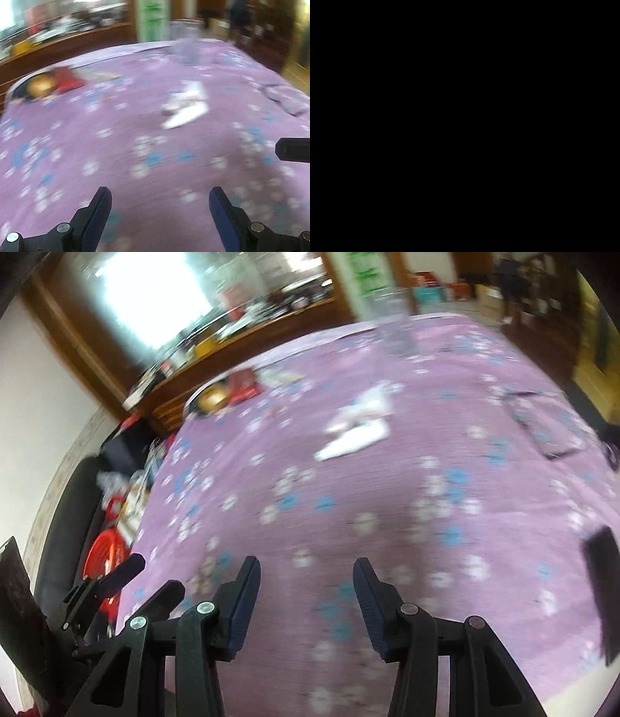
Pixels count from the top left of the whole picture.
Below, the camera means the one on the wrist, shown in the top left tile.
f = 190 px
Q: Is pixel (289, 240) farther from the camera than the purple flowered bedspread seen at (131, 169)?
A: no
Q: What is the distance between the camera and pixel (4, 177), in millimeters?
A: ~270 mm
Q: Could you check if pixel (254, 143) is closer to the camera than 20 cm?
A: no
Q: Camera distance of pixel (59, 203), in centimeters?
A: ~24.0 cm
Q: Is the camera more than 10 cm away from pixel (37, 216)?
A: yes
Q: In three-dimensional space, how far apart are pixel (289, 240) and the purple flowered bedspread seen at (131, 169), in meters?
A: ~0.251 m
